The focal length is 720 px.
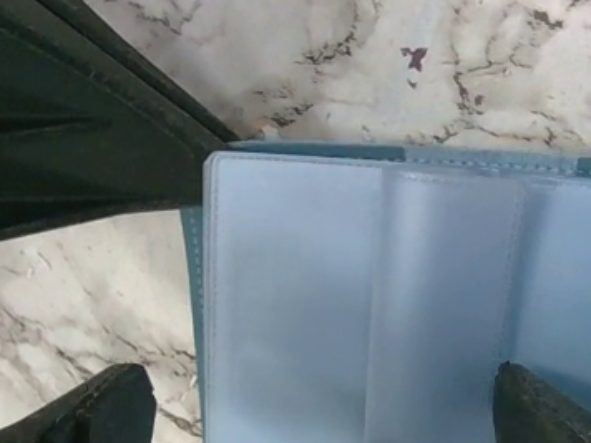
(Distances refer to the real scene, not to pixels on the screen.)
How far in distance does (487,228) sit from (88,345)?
0.167 meters

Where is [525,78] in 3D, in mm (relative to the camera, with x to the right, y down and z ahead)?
(49, -30, 154)

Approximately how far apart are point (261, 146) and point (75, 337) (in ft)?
0.400

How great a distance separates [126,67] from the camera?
167 millimetres

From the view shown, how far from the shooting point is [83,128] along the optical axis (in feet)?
0.527

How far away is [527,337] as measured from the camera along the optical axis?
0.139m

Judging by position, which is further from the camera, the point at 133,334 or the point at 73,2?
the point at 133,334

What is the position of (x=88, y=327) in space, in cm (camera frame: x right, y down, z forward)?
(-7.2, 3.7, 25.3)

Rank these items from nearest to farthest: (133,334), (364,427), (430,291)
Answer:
1. (430,291)
2. (364,427)
3. (133,334)

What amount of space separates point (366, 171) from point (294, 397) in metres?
0.057

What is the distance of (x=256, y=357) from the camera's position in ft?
0.563

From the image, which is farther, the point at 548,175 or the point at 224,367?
the point at 224,367

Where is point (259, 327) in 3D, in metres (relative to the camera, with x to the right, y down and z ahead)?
(-0.008, 0.025, 0.170)

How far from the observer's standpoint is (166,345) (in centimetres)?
23.0

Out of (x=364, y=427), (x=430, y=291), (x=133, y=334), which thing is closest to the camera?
(x=430, y=291)

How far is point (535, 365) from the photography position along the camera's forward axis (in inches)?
5.45

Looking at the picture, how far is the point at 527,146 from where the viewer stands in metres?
0.155

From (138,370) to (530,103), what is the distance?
0.324 feet

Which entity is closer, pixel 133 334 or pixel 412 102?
pixel 412 102

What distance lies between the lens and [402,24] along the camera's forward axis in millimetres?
171

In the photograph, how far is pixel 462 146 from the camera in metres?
0.164

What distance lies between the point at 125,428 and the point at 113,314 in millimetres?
117

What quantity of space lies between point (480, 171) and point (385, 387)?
4.7cm
